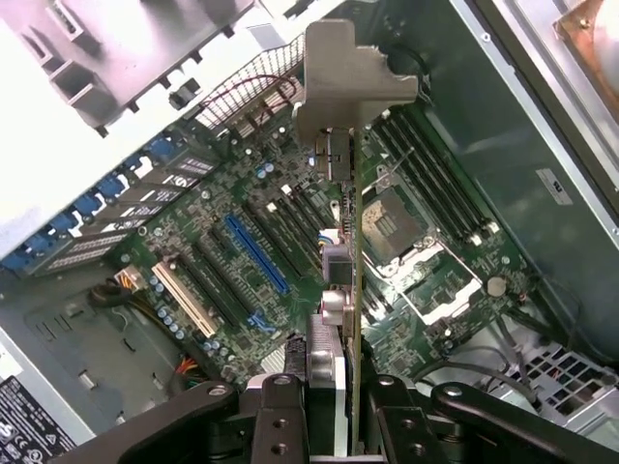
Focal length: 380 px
Less than 6 inches between the lens and the motherboard @ (x=232, y=290)? True or false?
=> False.
Less than 30 inches between the lens and the spot at pixel (x=553, y=334)? True or false?
=> True.
Less than 20 inches between the lens and the spot at pixel (x=451, y=196)? True or false?
=> True.
Less than 9 inches between the lens and the spot at pixel (x=298, y=51)? True or false?
=> False.
Less than 29 inches between the lens and the spot at pixel (x=175, y=71)? True or false?
=> True.
